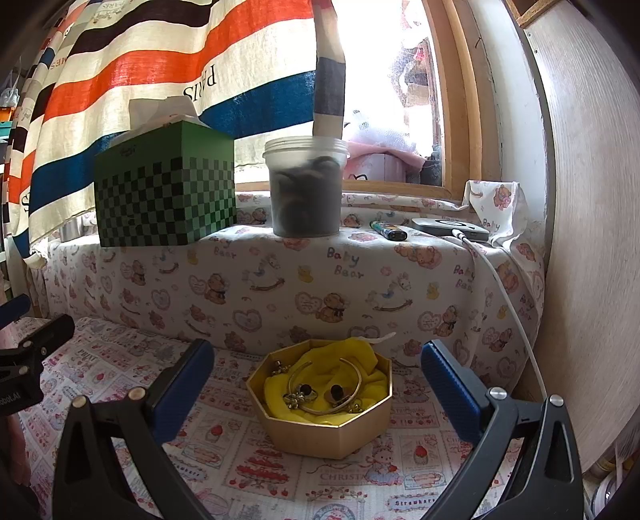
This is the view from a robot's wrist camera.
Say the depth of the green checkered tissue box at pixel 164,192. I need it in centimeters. 21 cm
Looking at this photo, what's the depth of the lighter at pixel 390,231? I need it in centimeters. 24 cm
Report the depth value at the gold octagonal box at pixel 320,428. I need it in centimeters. 13 cm
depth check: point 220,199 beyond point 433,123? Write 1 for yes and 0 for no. 0
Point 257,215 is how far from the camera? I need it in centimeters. 34 cm
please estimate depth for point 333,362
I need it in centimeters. 23 cm
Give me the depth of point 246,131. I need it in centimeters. 28 cm
